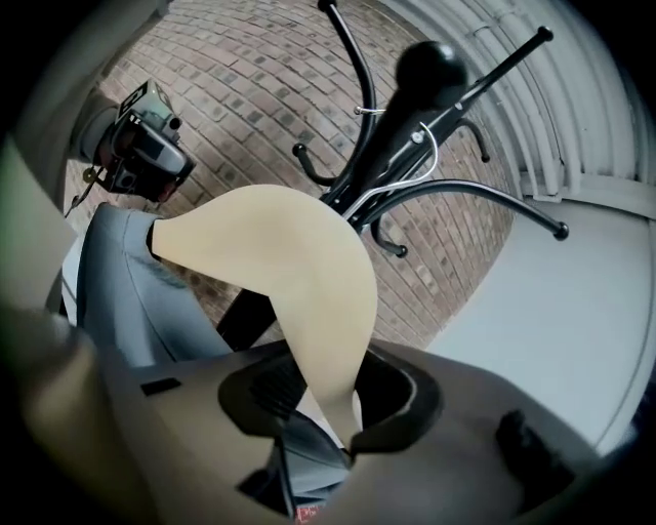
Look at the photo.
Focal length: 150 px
- What is the Euclidean distance between the point at (408, 337) and the point at (343, 372) (inches)? Roughly is fine.
- 34 in.
- For the point at (310, 240) and the point at (423, 220), which is farther from the camera?
- The point at (423, 220).
- Guess how far the point at (363, 350) is from the lens. I need it in inches. Roughly is fine.
- 3 in.
- Camera-to-point at (408, 337) range (inches)? Roughly is fine.
- 29 in.
- Could you work out the distance between the point at (423, 220) and the point at (310, 240) (inches)? Roughly is fine.
- 25 in.
- How far are the point at (363, 350) and the point at (308, 133) from each other (inches)? Roughly is fine.
- 22 in.
- Along the viewing direction, how far away is the point at (343, 372) (inches)? Roughly is fine.
- 3 in.
- Work out how far the point at (331, 161) is from the camera's viewpoint. I need it in inches. Roughly is fine.
- 17 in.
